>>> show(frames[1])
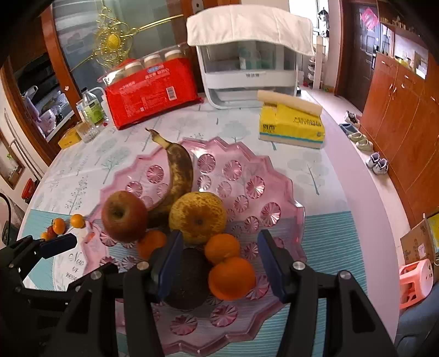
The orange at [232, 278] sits 0.129 m from the camera.
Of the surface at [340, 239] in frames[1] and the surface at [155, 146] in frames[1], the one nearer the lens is the surface at [340, 239] in frames[1].
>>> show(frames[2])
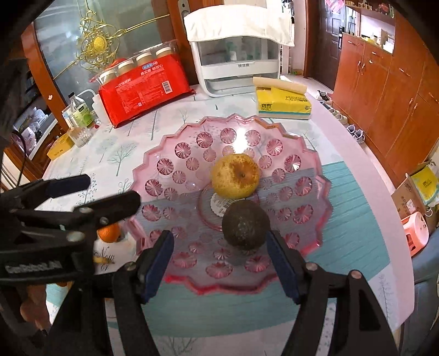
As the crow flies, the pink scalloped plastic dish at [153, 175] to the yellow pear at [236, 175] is 0.128 m.
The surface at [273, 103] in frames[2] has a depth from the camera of 0.335 m.
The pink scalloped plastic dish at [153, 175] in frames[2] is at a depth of 0.248 m.
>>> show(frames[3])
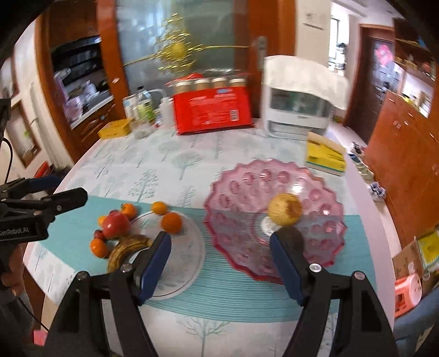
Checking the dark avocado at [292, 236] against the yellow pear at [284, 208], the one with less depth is the dark avocado.
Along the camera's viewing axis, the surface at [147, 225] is 0.345 m out.
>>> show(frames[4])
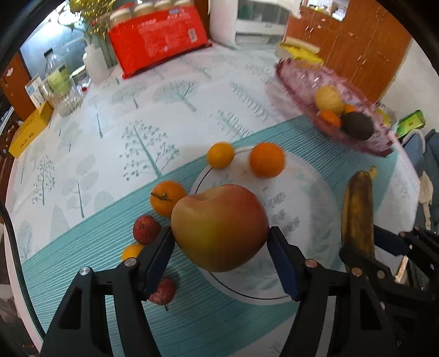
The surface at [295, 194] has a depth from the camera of 0.202 m.
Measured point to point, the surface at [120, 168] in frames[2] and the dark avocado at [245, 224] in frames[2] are 0.324 m apart.
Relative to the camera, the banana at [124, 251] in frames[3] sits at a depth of 0.275 m.
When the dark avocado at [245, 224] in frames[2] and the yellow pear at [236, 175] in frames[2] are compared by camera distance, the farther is the yellow pear.
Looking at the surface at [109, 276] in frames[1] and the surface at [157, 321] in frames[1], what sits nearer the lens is the surface at [109, 276] in frames[1].
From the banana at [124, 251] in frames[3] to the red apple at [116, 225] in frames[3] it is 0.055 m.
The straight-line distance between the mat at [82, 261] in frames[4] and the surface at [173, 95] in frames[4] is 0.312 m.
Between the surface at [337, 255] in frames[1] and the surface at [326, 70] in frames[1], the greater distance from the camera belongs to the surface at [326, 70] in frames[1].
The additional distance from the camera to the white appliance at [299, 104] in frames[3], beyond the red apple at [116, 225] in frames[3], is 0.179 m.
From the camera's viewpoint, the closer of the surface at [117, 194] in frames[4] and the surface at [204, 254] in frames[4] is the surface at [204, 254] in frames[4].
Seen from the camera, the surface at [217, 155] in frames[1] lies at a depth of 0.241 m.
